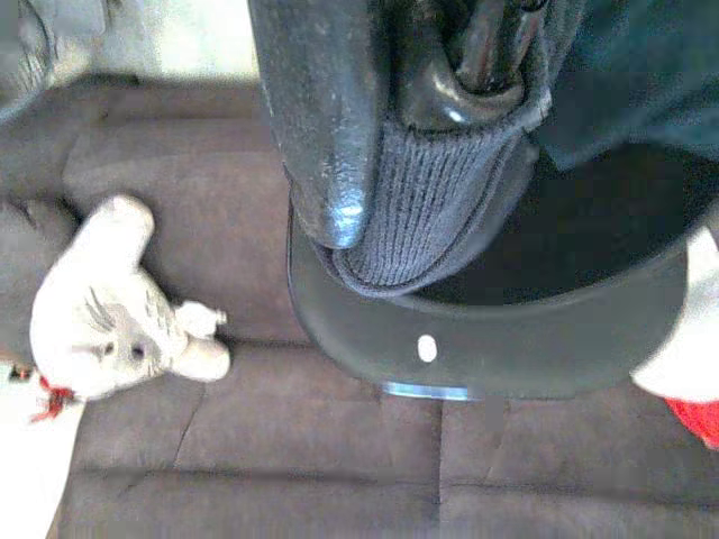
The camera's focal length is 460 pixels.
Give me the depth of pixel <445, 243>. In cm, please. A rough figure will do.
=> Approximately 9 centimeters
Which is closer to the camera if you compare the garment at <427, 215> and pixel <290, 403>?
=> The garment at <427, 215>
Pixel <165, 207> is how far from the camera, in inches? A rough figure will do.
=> Approximately 25 inches
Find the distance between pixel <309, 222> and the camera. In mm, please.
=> Approximately 77 millimeters
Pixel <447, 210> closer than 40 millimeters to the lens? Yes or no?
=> No
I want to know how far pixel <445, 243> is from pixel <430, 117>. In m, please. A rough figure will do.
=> Approximately 0.03 meters
